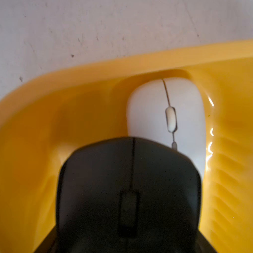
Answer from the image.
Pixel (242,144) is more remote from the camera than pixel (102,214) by 0.065 metres.
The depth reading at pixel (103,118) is 0.123 metres.
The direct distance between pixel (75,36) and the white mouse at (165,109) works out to 0.072 metres.
